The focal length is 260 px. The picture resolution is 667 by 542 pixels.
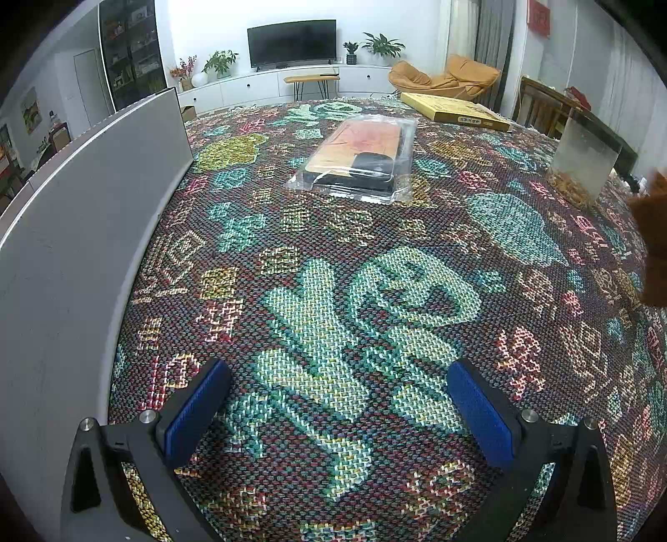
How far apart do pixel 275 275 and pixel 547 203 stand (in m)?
0.287

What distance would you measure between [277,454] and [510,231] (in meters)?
0.215

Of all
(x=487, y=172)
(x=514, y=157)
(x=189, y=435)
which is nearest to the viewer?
(x=189, y=435)

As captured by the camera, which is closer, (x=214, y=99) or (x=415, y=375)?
(x=415, y=375)

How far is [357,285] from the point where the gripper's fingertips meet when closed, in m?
0.038

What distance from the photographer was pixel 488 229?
17.0 cm

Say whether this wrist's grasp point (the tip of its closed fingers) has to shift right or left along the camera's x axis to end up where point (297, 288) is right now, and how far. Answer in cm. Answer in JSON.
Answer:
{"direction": "left", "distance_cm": 2.1}

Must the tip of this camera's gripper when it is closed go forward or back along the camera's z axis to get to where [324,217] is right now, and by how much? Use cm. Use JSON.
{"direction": "forward", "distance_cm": 4.1}

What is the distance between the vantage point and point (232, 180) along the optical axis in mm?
208

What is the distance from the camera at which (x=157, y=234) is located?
0.169 m

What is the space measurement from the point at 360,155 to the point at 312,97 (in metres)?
2.508

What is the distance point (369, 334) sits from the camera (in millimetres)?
122

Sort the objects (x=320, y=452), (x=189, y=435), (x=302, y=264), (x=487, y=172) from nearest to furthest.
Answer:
(x=189, y=435) → (x=320, y=452) → (x=302, y=264) → (x=487, y=172)

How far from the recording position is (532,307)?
0.128 m

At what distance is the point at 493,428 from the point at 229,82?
2.959m

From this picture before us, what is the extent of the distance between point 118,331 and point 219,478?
10.8cm

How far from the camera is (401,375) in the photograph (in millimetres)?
109

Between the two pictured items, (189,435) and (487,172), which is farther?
(487,172)

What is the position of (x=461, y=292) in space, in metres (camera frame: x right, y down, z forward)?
(0.071, 0.003, 0.136)

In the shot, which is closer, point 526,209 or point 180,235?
point 180,235

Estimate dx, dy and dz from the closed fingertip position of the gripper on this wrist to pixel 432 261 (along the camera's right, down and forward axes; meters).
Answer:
(0.058, -0.050, 0.019)

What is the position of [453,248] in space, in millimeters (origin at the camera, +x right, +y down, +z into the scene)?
(77, -25, 157)

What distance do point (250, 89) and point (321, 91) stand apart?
731mm

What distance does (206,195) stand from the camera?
7.68 inches

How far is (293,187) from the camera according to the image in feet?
0.641

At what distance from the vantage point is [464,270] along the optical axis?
14.6cm

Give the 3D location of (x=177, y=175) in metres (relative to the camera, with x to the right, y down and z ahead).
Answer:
(-0.164, -0.114, 0.209)
